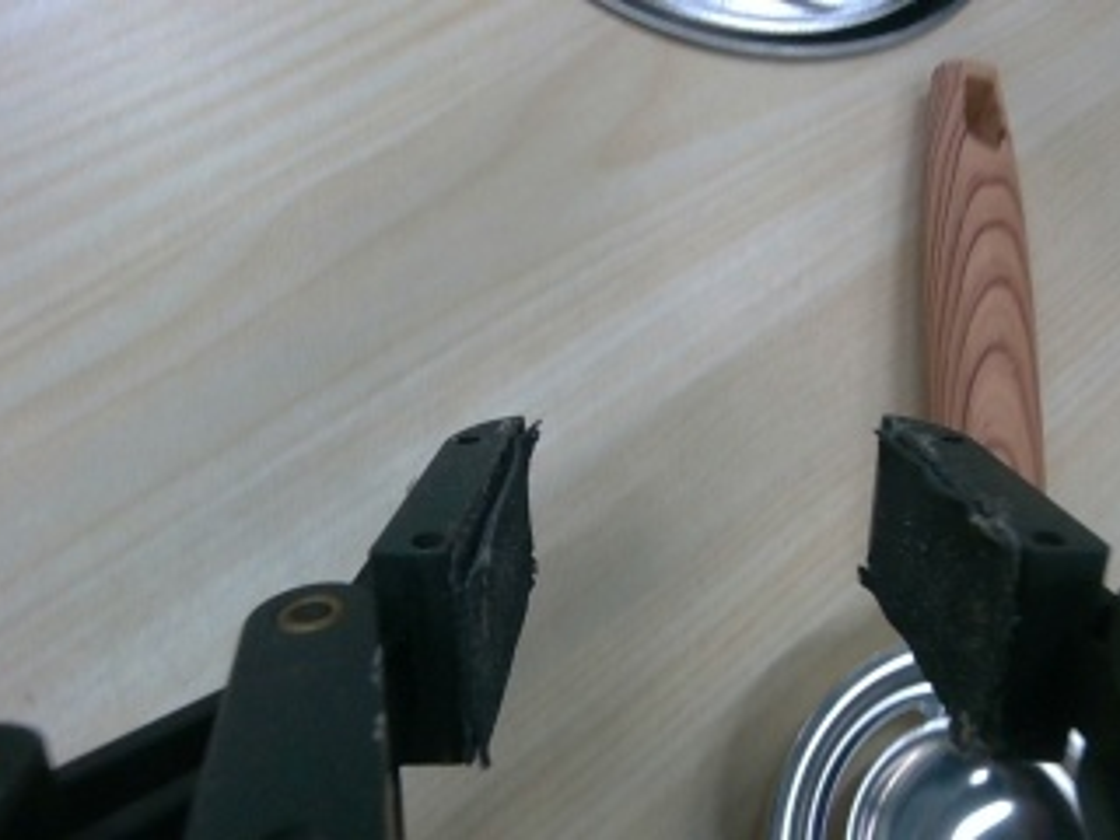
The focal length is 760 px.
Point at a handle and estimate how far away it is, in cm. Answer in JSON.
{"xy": [985, 264], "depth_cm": 15.2}
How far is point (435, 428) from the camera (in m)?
0.14
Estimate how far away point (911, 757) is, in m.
0.12
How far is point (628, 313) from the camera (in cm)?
15.2
